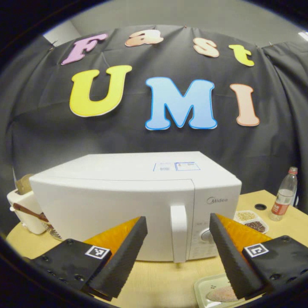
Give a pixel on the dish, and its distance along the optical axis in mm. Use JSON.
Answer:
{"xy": [252, 219], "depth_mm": 340}

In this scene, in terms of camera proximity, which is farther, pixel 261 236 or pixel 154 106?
pixel 154 106

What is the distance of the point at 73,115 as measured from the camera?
0.593 meters

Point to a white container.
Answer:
(25, 205)

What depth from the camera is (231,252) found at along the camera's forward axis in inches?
2.35

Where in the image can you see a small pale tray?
(217, 291)

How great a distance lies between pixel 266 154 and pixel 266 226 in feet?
1.695

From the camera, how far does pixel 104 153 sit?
63.3 cm

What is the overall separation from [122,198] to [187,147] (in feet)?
1.687

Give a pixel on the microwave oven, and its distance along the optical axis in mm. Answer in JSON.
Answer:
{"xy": [134, 201], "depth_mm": 187}

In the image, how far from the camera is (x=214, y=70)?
1.932 ft

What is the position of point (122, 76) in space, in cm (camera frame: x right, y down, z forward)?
(-18.0, -45.6, 59.4)

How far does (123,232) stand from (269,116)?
0.945 m

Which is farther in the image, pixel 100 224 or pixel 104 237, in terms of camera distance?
pixel 100 224

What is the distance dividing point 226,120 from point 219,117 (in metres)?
0.042

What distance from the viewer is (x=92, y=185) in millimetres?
195

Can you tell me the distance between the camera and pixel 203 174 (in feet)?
0.724

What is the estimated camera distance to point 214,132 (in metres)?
0.636

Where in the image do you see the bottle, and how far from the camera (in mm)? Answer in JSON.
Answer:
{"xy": [284, 199], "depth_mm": 266}

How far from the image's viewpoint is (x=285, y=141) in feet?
1.842

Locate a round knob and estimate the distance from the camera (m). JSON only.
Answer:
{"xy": [206, 236], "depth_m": 0.192}

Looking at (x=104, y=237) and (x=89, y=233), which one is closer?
(x=104, y=237)

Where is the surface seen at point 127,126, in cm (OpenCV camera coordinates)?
(-12.9, -14.4, 62.8)
